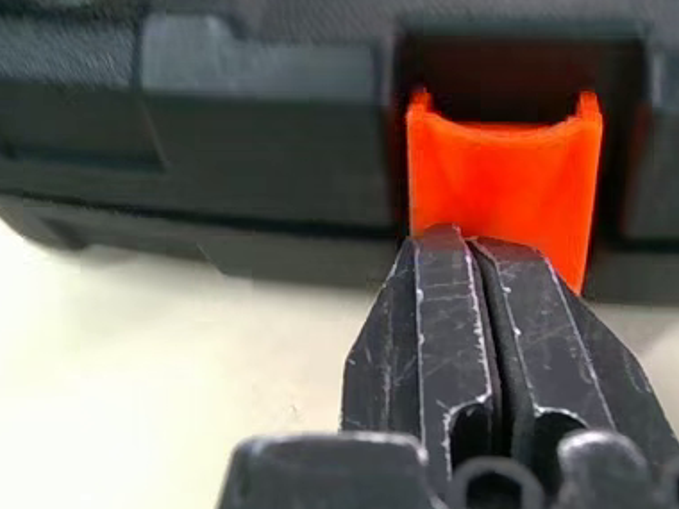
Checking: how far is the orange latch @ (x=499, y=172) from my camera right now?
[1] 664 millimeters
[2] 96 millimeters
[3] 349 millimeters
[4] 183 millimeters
[2] 96 millimeters
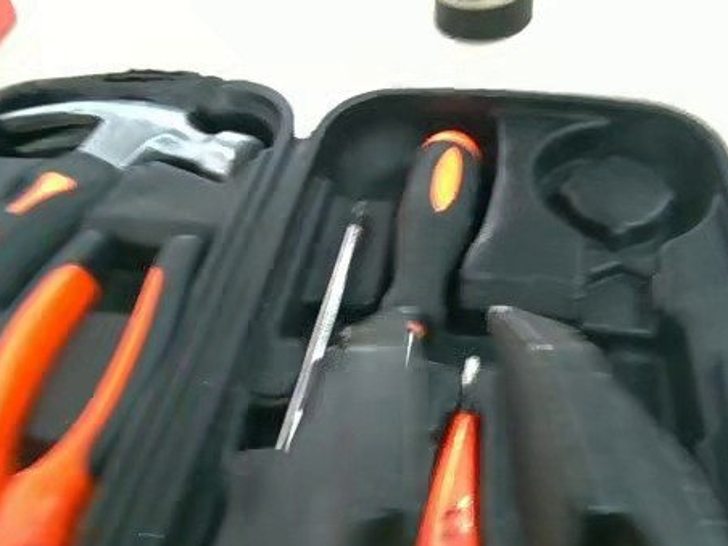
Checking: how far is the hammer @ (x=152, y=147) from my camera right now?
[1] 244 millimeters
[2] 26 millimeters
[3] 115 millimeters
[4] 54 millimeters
[1] 244 millimeters
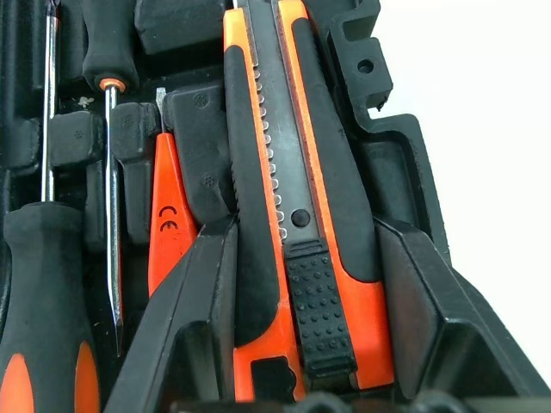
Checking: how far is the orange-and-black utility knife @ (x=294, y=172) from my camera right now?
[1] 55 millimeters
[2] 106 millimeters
[2] 106 millimeters
